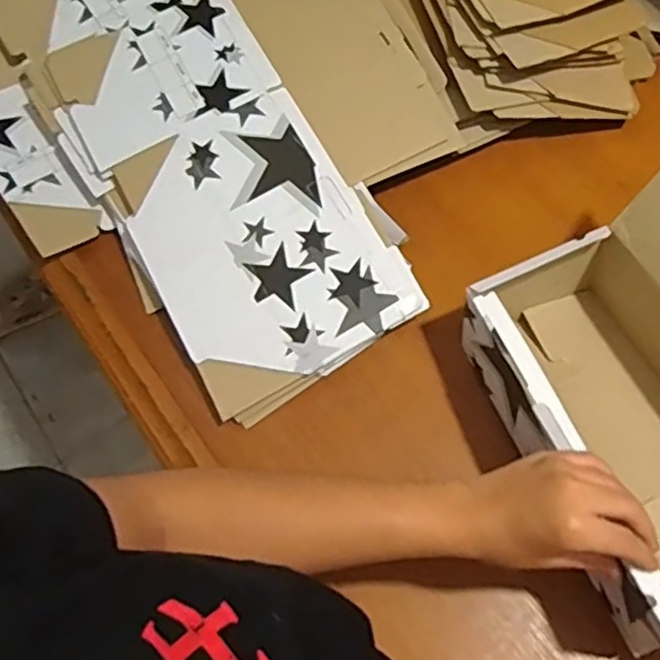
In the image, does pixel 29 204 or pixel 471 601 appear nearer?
pixel 471 601

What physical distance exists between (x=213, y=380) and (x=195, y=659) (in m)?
0.40

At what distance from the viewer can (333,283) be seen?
637 mm

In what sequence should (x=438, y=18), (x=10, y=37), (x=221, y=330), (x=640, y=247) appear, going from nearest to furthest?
(x=640, y=247)
(x=221, y=330)
(x=438, y=18)
(x=10, y=37)

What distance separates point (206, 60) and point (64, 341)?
3.133 feet

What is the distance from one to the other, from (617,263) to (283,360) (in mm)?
328

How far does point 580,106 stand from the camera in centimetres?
70.0

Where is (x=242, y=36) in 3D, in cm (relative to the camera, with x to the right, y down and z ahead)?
(-9.3, -31.7, 70.5)

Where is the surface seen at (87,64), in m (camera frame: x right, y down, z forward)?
(-0.250, -0.279, 0.705)

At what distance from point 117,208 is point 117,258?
0.164ft

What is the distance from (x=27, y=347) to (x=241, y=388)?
1.02 meters

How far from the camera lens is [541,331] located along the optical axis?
0.63 metres

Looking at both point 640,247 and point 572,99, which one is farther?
point 572,99

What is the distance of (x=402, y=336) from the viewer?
0.65m

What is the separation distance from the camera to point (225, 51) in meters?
0.70

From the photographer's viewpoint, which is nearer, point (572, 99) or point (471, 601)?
point (471, 601)

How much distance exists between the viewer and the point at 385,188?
696mm

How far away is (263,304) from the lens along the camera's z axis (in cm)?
64.3

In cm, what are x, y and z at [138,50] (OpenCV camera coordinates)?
(-20.0, -29.6, 70.4)

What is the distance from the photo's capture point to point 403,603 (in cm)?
56.0

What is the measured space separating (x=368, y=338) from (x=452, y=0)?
381mm

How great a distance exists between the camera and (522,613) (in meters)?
0.56

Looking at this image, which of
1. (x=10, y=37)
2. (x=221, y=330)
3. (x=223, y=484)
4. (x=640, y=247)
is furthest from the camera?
(x=10, y=37)
